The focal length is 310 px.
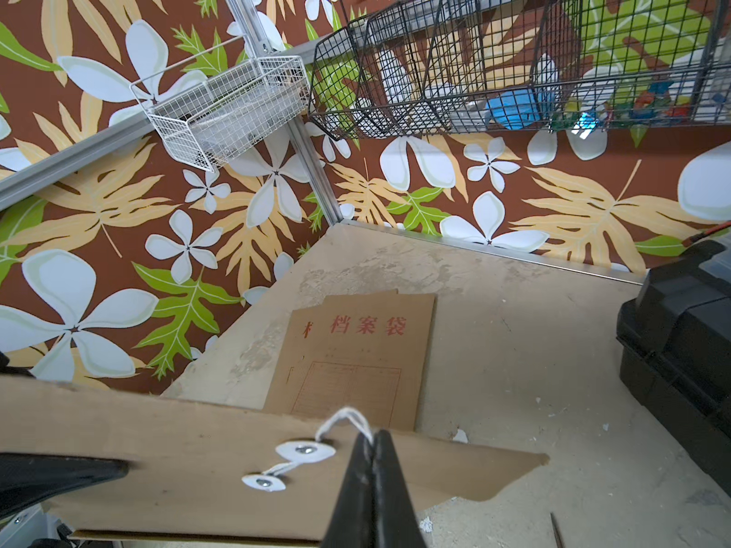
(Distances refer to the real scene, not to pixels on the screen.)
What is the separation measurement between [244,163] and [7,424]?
70.8 centimetres

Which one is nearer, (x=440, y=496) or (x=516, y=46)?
(x=440, y=496)

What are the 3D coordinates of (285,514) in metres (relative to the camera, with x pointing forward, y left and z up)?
(0.209, 0.054, -0.152)

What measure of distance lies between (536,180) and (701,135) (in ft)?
0.617

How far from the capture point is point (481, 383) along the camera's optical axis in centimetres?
43.8

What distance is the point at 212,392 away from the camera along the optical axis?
1.974ft

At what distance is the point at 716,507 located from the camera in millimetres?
284

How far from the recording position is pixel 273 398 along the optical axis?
0.538 metres

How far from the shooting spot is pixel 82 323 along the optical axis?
1.875 ft

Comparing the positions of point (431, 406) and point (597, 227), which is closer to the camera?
point (431, 406)

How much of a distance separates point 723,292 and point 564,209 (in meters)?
0.297

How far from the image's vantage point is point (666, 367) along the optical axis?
11.11 inches

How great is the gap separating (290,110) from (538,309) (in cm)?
56.8

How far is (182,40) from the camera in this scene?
1.933 feet

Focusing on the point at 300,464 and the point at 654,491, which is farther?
the point at 654,491

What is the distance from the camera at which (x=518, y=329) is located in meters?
0.477

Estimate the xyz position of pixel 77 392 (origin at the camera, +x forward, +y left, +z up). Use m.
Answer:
(0.090, 0.083, -0.032)

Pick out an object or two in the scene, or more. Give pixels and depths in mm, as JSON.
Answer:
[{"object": "file bag", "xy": [170, 450], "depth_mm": 130}]
